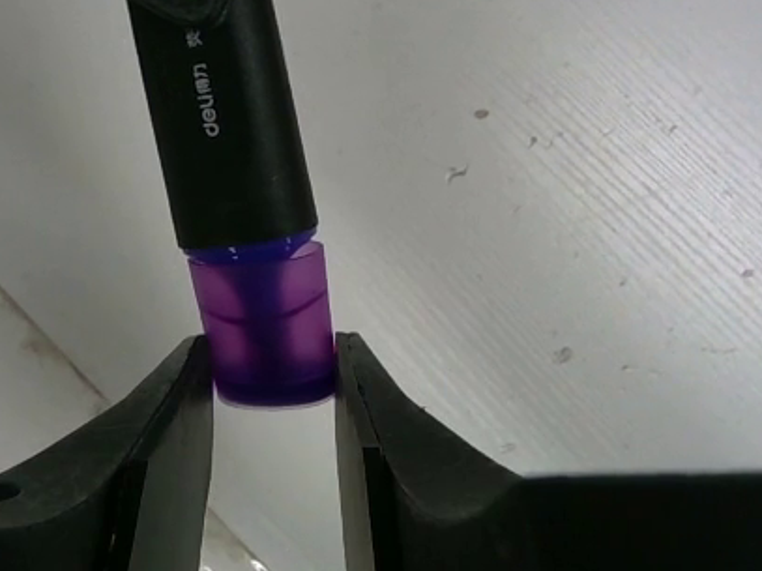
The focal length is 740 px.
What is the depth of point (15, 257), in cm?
33.6
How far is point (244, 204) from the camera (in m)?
0.129
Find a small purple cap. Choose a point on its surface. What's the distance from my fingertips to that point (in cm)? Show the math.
Where the fingertips would meet: pixel (275, 350), depth ≈ 14.9 cm
Small purple cap: pixel (266, 309), depth ≈ 13.5 cm
Forward = object depth − fingertip depth = 13.5 − 14.9 = -1.4 cm
Right of the fingertips ≈ -0.1 cm
Down from the fingertips ≈ -0.9 cm
Total distance = √(forward² + right² + down²) = √((-1.4)² + (-0.1)² + (-0.9)²) = 1.7 cm
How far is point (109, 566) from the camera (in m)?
0.066
